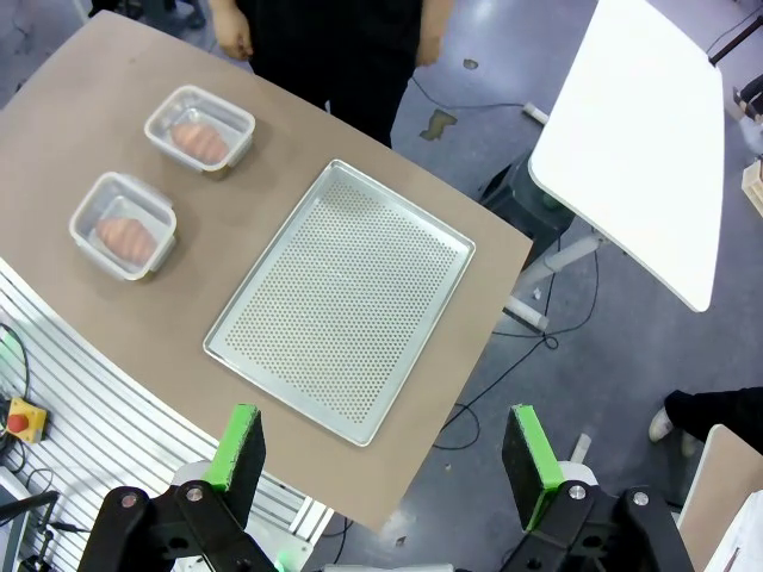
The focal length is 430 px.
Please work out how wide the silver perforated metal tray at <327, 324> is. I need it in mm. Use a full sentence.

The breadth of the silver perforated metal tray at <327, 324> is about 307 mm.

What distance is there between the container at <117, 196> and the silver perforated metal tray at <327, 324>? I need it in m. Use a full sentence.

The 3D distance between the container at <117, 196> and the silver perforated metal tray at <327, 324> comes to 0.450 m.

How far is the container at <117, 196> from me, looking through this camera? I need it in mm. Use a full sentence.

From the viewpoint of this photo, the container at <117, 196> is 659 mm away.

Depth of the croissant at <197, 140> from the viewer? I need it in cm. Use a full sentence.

The camera is separated from the croissant at <197, 140> by 67.5 cm.

